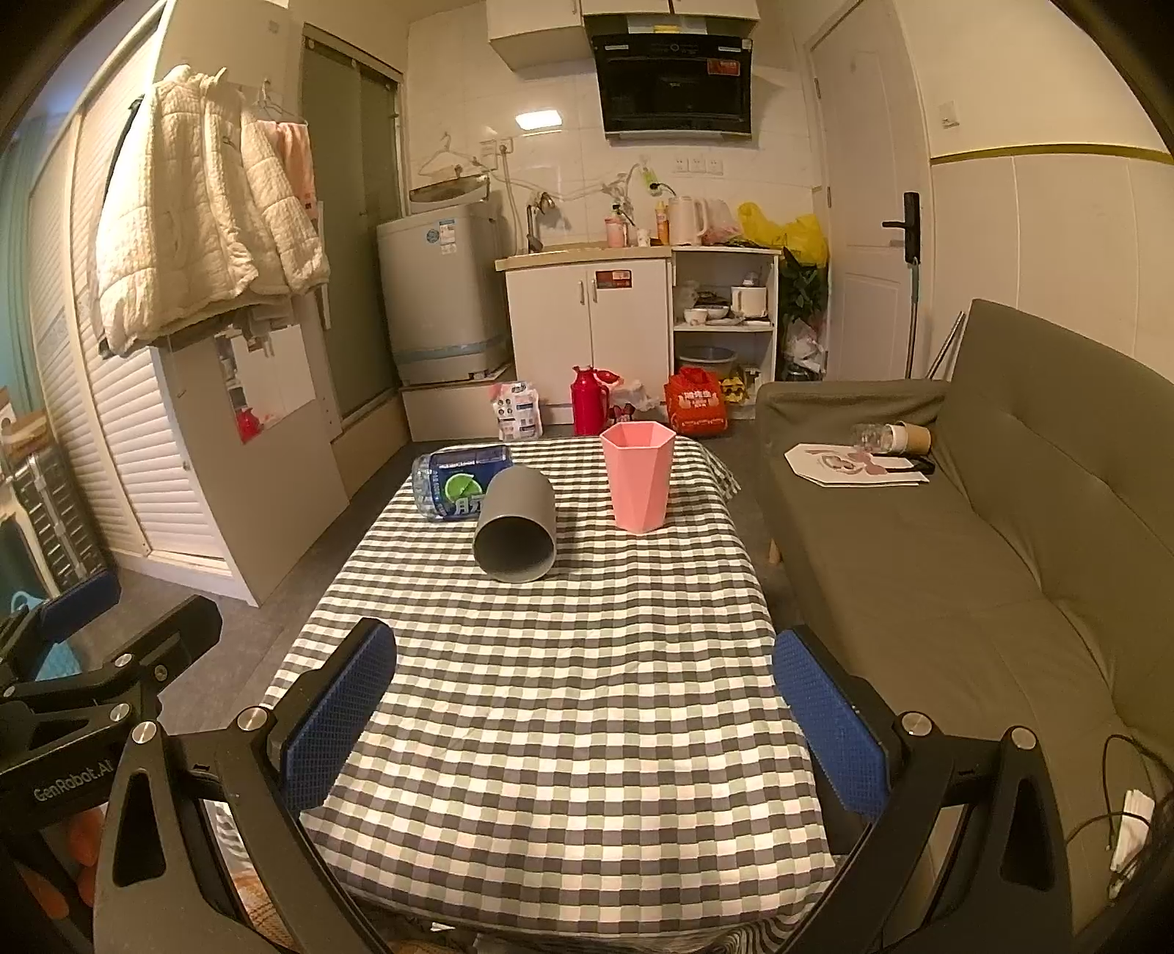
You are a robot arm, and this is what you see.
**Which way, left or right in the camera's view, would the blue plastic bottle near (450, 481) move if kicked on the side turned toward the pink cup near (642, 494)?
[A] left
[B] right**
[A] left

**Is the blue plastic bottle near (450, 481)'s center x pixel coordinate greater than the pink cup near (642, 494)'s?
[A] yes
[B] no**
[B] no

